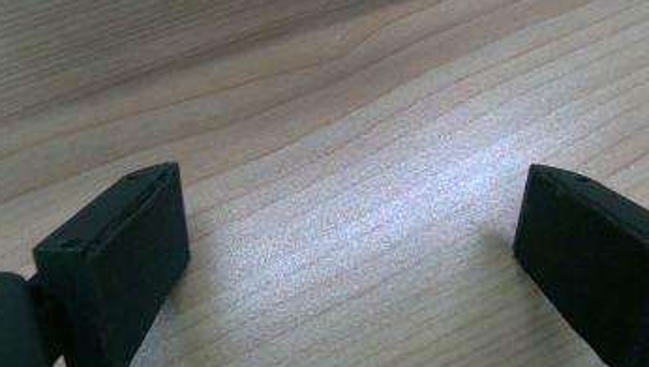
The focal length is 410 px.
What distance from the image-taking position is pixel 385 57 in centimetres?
12.8

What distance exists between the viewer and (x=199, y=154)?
112 millimetres

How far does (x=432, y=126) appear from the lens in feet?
0.383

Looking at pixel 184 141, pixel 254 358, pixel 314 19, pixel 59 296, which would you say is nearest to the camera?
pixel 59 296

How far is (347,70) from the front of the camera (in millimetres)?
125

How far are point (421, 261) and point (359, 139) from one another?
0.038 m

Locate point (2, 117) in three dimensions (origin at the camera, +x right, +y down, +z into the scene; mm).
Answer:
(-92, -19, 117)

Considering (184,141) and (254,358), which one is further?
(184,141)

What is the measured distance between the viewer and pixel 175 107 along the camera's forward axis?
119 millimetres

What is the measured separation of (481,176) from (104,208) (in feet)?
0.296

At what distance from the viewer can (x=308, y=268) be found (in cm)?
9.9

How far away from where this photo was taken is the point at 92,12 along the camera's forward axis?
13.5cm

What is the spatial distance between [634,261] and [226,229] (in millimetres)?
84

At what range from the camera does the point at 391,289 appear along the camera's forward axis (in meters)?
0.097

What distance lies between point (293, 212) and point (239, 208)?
0.014 meters

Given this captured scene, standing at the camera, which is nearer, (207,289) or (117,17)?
(207,289)

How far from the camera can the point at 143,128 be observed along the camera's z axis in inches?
4.55

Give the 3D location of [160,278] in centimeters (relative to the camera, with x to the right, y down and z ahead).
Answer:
(-3.2, 1.8, 7.9)

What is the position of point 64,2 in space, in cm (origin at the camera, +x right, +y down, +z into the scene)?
(-8.6, -6.0, 13.6)

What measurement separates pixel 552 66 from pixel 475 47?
0.024 metres

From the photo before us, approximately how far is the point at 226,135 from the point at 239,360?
59 mm

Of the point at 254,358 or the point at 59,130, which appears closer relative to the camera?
the point at 254,358

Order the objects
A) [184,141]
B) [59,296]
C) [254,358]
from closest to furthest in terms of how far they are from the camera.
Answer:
[59,296] → [254,358] → [184,141]
